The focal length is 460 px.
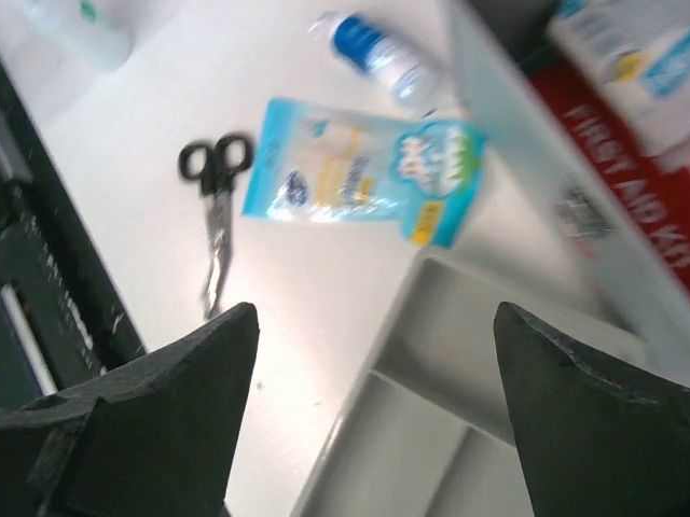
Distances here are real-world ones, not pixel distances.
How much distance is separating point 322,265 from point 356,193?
0.059m

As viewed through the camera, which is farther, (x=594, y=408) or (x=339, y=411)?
(x=339, y=411)

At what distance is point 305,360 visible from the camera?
33.6 cm

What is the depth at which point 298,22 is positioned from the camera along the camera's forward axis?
37.2 centimetres

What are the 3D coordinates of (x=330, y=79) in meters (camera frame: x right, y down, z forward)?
(-0.011, -0.138, 0.357)

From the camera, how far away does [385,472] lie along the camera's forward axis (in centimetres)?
30.6

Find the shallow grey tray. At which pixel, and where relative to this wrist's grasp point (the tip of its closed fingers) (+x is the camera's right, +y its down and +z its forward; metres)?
(343,418), offset (-0.011, 0.085, 0.149)

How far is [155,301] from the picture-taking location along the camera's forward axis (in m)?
0.381

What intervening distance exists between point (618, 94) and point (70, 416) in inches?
10.96

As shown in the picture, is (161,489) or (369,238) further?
(369,238)

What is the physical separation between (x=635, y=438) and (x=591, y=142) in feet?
0.785

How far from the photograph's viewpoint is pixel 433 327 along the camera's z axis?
1.010ft

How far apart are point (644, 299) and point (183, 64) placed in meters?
0.385

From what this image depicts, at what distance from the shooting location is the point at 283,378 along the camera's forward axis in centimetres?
34.0

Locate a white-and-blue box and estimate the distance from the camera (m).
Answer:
(676,54), 0.231 m

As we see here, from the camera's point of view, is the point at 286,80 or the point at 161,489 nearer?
the point at 161,489

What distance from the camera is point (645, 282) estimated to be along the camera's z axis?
0.614 ft

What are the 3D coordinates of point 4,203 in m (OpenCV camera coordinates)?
(-0.300, -0.049, 0.432)

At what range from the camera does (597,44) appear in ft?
0.803
